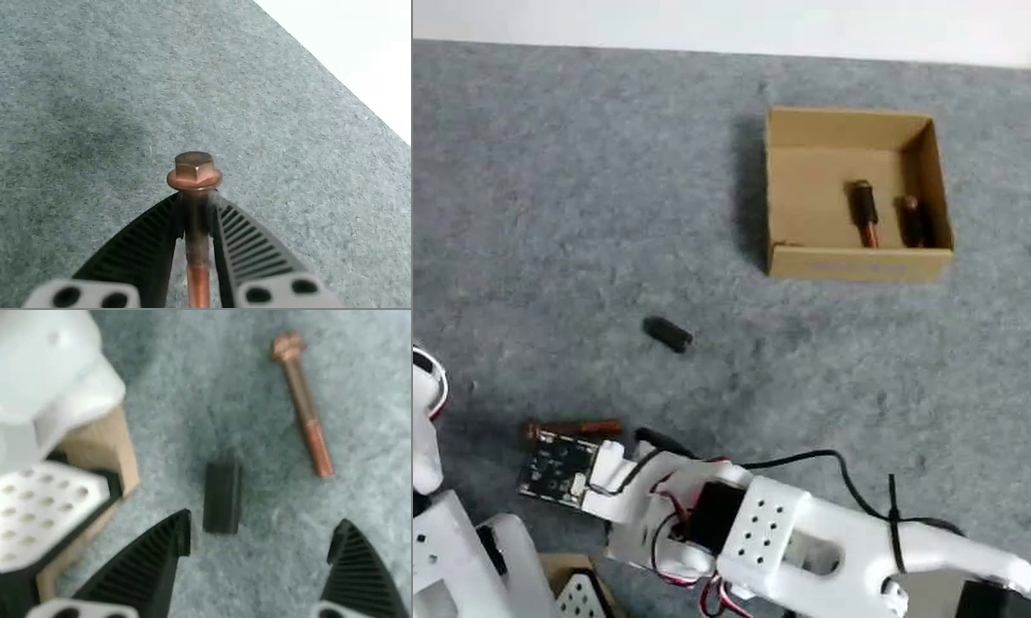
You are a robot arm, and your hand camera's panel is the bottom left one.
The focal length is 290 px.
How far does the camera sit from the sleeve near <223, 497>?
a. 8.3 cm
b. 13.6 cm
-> b
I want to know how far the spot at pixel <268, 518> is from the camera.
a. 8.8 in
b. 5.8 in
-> b
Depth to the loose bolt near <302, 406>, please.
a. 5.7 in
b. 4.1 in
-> a
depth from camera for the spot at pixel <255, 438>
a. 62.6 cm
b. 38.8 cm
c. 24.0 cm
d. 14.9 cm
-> d
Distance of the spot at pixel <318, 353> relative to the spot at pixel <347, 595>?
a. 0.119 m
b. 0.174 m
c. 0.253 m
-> a
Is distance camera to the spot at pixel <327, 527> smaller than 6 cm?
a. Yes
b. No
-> b
